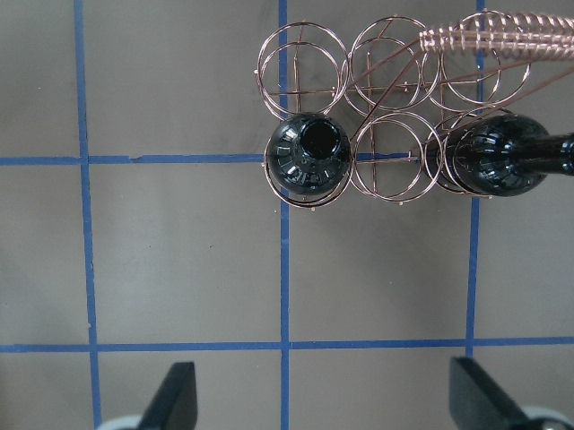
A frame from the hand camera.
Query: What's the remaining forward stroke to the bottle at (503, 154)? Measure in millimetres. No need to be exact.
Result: 189 mm
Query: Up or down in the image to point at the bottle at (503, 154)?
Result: up
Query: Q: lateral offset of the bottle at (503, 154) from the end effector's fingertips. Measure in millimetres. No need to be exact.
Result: right: 164 mm
